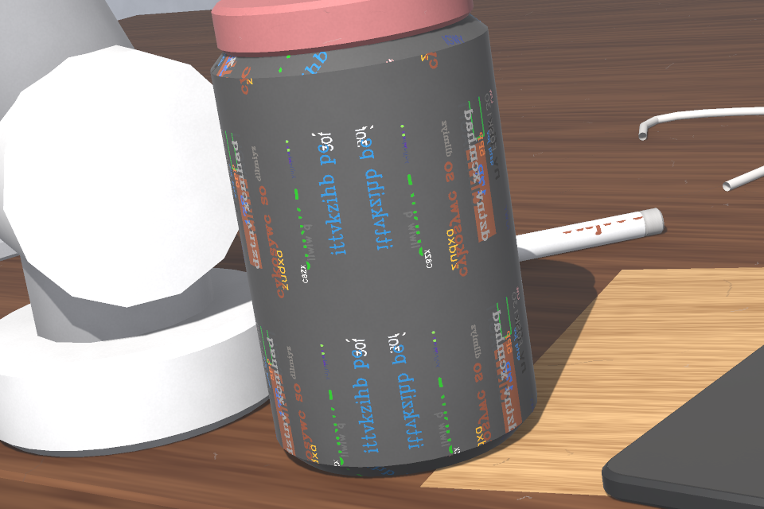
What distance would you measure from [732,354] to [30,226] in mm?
244

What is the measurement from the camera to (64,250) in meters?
0.541

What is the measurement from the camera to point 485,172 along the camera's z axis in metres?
0.494

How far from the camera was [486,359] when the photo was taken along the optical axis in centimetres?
50.0

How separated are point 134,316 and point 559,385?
5.92 inches

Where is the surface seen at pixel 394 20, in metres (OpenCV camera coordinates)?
(0.004, -0.068, 0.469)

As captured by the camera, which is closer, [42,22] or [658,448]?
[658,448]

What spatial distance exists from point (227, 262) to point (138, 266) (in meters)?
0.236

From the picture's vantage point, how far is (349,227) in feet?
1.571

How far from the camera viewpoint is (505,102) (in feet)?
3.548

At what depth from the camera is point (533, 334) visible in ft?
2.024

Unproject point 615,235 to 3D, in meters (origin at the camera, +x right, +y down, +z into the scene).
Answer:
(0.103, -0.009, 0.715)

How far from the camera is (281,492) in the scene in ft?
1.665

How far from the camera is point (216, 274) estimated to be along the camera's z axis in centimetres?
63.5

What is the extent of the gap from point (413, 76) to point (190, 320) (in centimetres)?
15.4

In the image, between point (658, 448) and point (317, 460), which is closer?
point (658, 448)

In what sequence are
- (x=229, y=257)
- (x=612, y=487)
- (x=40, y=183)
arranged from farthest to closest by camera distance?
(x=229, y=257), (x=40, y=183), (x=612, y=487)
